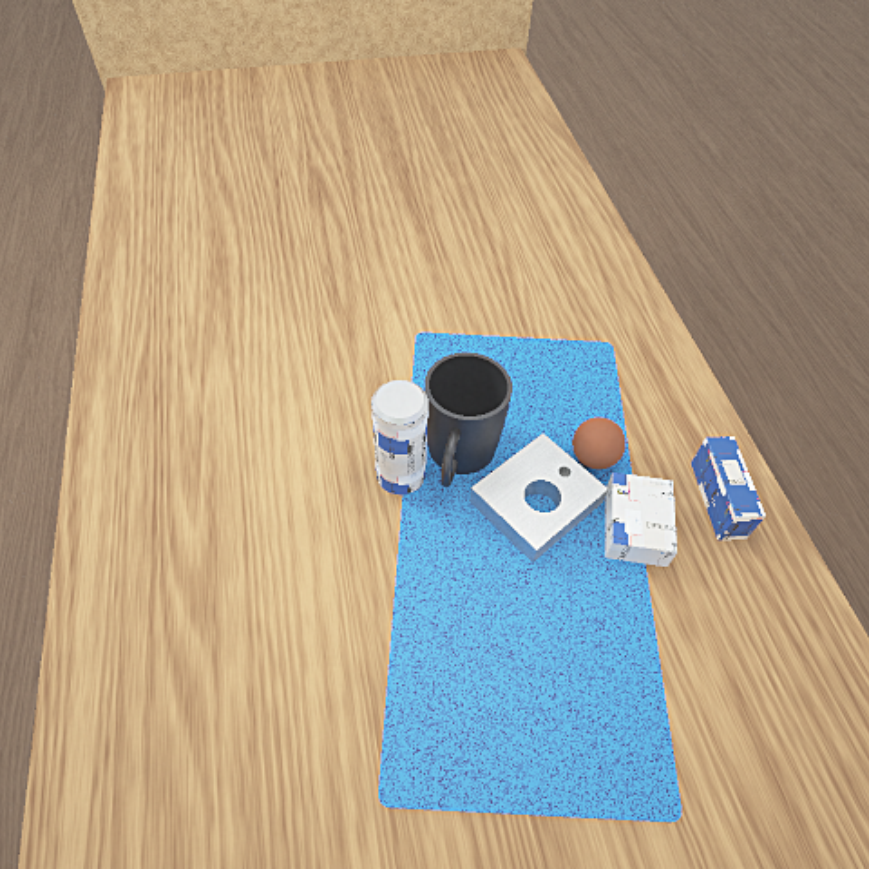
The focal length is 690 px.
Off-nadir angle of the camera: 36°
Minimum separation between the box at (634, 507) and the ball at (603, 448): 1.2 cm
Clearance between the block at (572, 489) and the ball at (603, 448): 0.8 cm
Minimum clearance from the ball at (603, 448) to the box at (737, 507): 8.2 cm
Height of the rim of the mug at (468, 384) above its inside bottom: 10.4 cm
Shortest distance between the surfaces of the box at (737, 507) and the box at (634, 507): 4.4 cm
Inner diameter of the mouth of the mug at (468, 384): 7.9 cm
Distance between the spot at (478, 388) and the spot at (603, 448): 14.7 cm
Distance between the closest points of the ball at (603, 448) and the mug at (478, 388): 7.9 cm
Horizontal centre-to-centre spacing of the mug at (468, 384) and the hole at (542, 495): 11.4 cm
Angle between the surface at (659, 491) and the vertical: 90°
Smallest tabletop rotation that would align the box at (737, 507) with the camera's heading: 7°
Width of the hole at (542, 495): 3.9 cm
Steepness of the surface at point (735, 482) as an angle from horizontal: 1°
